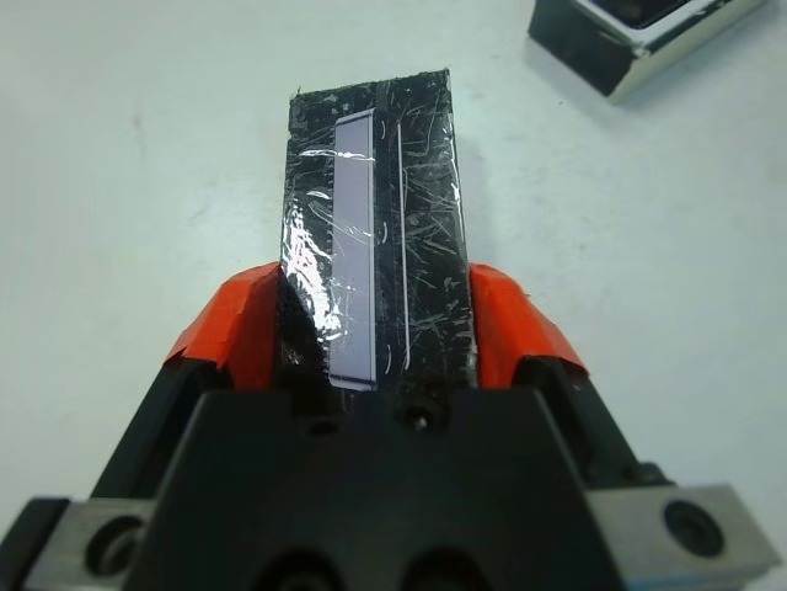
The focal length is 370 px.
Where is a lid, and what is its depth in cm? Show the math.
Pixel: (371, 234)
Opposite edges: (283, 237), (461, 228)
Apparent size = √((461 − 283)² + (237 − 228)²) = 178 px
Real size ≈ 5.6 cm
Distance from the camera = focal length × real size / apparent size = 370 × 5.6 / 178 = 11.6 cm
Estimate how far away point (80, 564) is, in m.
0.046
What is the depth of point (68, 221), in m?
0.159
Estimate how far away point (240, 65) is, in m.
0.170
